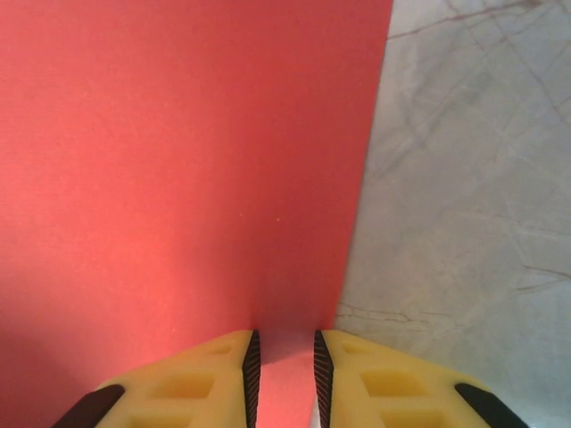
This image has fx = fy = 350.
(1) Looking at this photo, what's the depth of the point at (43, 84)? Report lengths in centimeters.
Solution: 7.9
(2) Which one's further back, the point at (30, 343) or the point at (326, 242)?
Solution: point at (30, 343)
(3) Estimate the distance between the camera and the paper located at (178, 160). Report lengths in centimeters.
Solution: 8.0
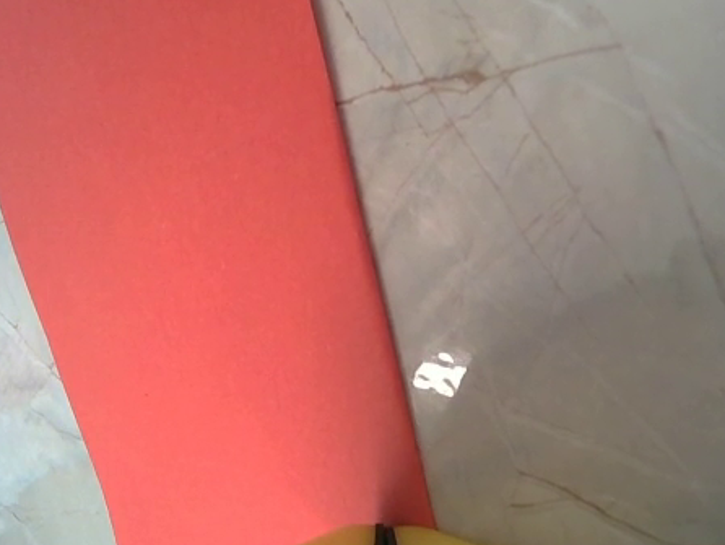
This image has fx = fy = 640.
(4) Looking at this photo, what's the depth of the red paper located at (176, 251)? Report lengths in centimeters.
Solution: 10.0
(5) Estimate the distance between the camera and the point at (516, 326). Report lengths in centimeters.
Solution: 6.8
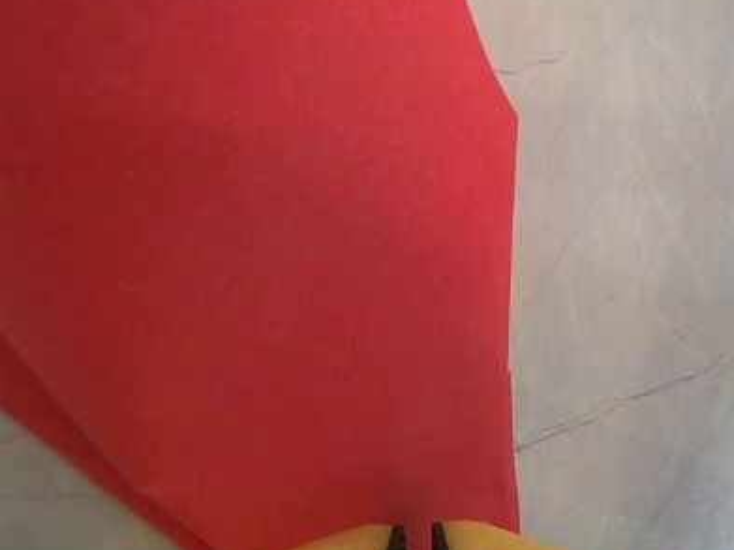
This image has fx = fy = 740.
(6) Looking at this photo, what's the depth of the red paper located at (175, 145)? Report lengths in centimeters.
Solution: 6.4
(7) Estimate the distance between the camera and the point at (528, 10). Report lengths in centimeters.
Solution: 9.0
